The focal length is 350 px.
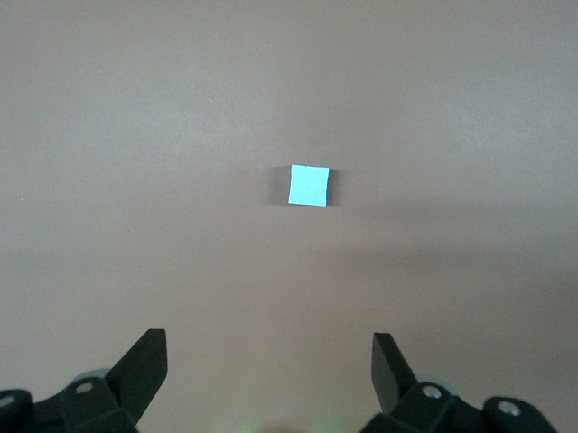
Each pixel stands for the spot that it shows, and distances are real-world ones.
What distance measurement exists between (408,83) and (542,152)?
0.256 metres

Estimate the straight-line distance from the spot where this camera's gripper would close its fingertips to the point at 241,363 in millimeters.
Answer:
550

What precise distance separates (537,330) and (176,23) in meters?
0.833

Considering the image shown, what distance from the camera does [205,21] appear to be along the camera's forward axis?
571 millimetres

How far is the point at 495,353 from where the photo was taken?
64.5 centimetres

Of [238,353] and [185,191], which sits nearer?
[185,191]

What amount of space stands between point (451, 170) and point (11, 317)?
85.7cm

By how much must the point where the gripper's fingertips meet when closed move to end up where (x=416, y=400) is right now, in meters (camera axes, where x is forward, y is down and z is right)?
(-0.061, -0.008, 0.048)

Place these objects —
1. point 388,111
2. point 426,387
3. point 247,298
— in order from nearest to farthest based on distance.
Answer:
1. point 426,387
2. point 388,111
3. point 247,298

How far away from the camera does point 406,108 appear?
58.4 cm

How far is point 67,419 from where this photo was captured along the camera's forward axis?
3.77 inches

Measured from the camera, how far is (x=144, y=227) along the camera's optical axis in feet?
2.068

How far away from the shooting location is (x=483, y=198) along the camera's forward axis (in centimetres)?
60.3

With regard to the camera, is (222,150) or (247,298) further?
(247,298)

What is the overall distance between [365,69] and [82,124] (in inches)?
19.43

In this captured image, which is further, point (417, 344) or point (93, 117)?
point (417, 344)

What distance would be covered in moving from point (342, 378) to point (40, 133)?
0.707 m

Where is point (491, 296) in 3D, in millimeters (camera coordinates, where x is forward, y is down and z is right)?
(629, 138, 362)

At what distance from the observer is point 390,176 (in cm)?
60.2

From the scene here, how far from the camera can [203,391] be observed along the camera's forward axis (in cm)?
67.7

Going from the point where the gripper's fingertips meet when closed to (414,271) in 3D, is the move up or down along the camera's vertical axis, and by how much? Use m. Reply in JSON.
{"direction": "down", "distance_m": 0.029}

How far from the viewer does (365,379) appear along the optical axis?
0.662m

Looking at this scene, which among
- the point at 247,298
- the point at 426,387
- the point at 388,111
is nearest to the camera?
the point at 426,387

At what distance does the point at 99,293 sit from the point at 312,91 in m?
0.535

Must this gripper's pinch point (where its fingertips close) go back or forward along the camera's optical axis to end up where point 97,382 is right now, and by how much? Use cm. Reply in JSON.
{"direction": "back", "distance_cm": 5.1}

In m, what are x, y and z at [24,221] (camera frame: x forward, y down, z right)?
(0.634, 0.002, -0.488)

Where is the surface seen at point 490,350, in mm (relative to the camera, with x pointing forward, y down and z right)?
(644, 242, 370)
